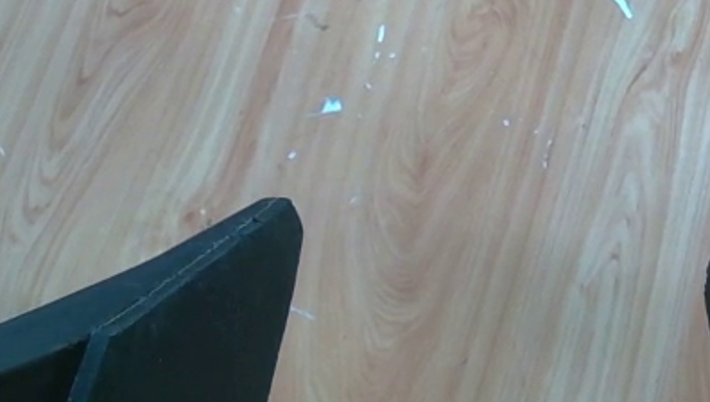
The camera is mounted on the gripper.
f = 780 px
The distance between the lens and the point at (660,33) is thirty-one centimetres.
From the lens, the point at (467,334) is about thirty-one centimetres away.
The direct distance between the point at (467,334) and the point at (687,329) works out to nine centimetres.
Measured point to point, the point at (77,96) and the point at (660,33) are thirty centimetres apart.
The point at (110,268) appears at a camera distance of forty centimetres.
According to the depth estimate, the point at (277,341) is fifteen centimetres from the camera.
